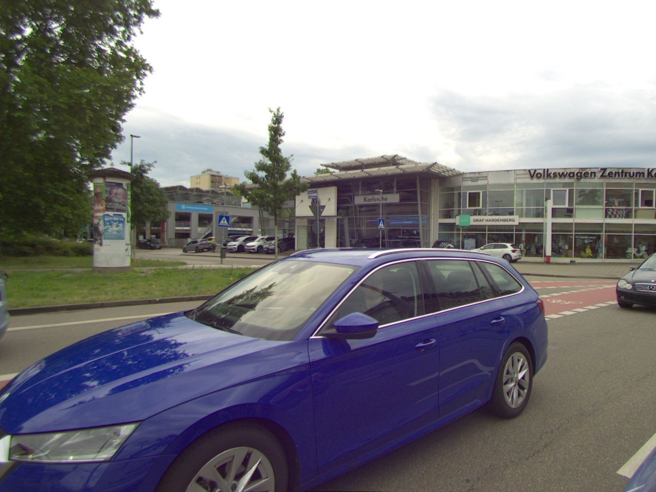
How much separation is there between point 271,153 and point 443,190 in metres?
23.5

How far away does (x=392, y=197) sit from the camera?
116 feet

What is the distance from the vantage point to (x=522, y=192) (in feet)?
110

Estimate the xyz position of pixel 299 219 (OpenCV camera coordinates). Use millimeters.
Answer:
(-2924, -2625, 42294)

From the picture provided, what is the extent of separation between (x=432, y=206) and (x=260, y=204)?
2344 cm

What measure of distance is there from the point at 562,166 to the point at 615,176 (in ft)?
12.8

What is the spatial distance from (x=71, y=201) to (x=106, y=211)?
346 inches

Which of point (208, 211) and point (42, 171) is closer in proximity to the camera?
point (42, 171)

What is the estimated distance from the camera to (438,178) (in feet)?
119

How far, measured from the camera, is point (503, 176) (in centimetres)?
3304

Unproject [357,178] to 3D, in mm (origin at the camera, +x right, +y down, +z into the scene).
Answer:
(2833, -6039, 37550)

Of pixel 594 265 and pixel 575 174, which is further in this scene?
pixel 575 174

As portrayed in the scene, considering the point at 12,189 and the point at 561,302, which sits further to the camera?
the point at 12,189

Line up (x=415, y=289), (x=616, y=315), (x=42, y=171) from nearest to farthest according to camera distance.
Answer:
(x=415, y=289) < (x=616, y=315) < (x=42, y=171)

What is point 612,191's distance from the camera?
35942mm

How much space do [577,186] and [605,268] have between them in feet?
29.0

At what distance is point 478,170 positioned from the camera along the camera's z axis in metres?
34.0

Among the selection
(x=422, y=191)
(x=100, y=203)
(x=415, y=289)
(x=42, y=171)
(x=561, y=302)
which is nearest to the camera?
(x=415, y=289)

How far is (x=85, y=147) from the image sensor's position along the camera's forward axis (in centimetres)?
2043

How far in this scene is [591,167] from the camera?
30.8m

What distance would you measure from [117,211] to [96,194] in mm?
999

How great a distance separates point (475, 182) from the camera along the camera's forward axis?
3418 cm

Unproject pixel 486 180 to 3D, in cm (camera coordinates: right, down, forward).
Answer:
(1339, -529, 3370)
